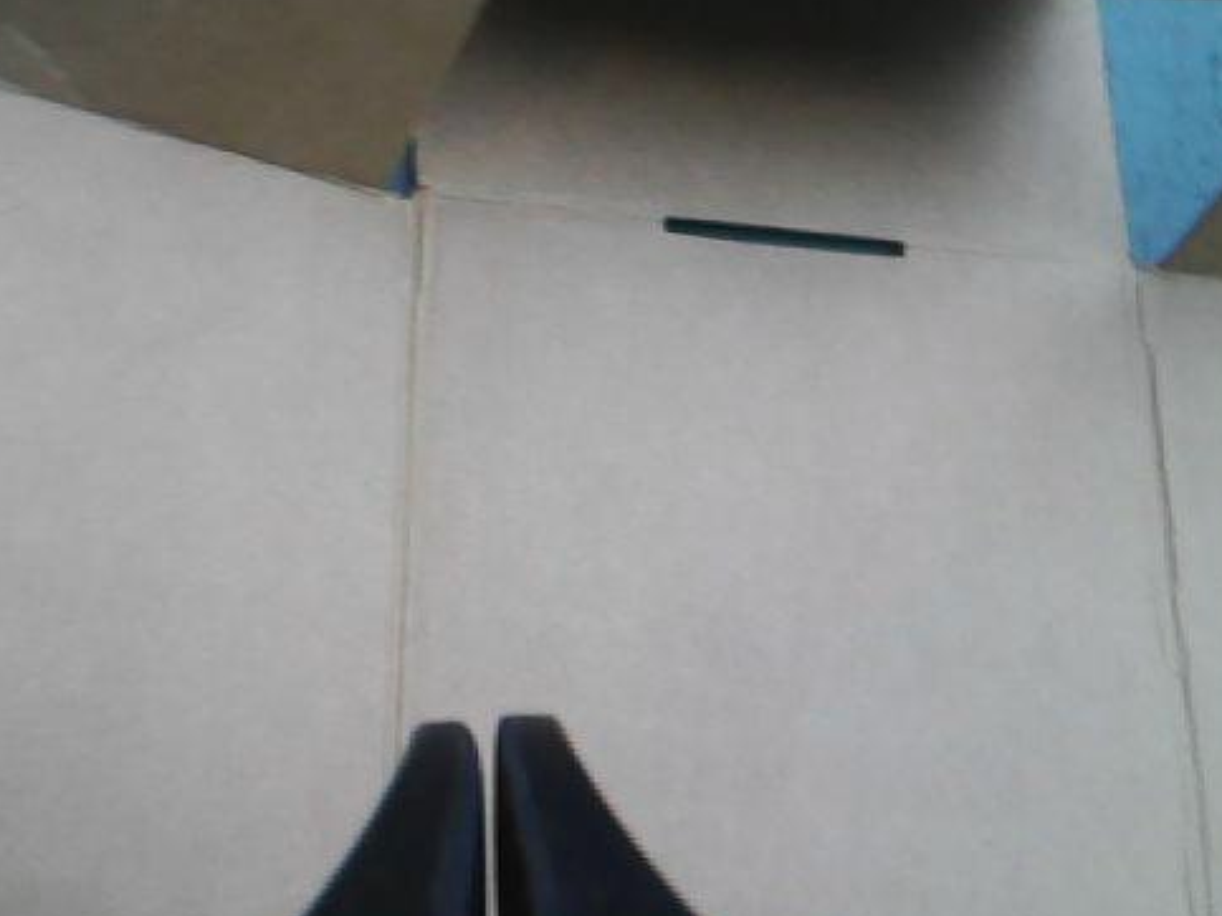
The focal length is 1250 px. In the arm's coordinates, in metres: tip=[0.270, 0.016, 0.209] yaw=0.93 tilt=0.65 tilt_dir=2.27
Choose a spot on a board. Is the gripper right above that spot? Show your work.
Board: pixel (765, 575)
Spot straight below the gripper: (372, 826)
Error right in the image ≈ 0.085 m
Error up in the image ≈ 0.050 m
Image right, in the arm's axes = (cos(yaw), sin(yaw)) = (cos(0.93), sin(0.93)) = (0.598, 0.802)
Image up, in the arm's axes = (-sin(yaw), cos(yaw)) = (-0.802, 0.598)
Move = error right × image right + error up × image up = 0.085 × (0.598, 0.802) + 0.050 × (-0.802, 0.598) = (0.011, 0.098) m
New position = tip + move = (0.270, 0.016) + (0.011, 0.098) = (0.281, 0.114) m
Length of the move = √(0.011² + 0.098²) = 0.099 m
Lined up (within 0.02 m)? 0.099 ≥ 0.02, so no
